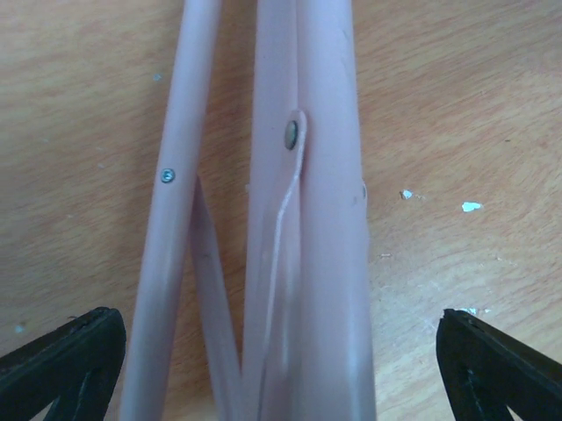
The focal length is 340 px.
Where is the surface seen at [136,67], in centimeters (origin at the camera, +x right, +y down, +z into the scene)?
(-6.0, -6.0, 14.5)

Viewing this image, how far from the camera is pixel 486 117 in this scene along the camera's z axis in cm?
15.5

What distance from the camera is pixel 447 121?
0.153m

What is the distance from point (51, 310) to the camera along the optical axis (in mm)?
134

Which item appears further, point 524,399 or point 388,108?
point 388,108

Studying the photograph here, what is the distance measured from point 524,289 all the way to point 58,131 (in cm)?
21.0

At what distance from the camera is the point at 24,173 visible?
0.452ft

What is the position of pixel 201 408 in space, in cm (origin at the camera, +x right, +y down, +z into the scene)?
(-3.0, 8.0, 13.5)

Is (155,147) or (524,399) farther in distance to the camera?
(155,147)

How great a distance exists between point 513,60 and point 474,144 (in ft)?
0.148

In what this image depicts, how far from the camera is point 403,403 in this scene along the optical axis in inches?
5.58

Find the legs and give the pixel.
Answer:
[307,219]

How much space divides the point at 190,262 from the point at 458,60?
14.9 cm

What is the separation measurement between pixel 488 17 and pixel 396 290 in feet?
0.439

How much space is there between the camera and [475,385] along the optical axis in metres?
0.079

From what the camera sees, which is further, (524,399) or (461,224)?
(461,224)

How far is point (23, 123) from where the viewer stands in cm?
13.9

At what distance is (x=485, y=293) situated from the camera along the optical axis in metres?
0.148
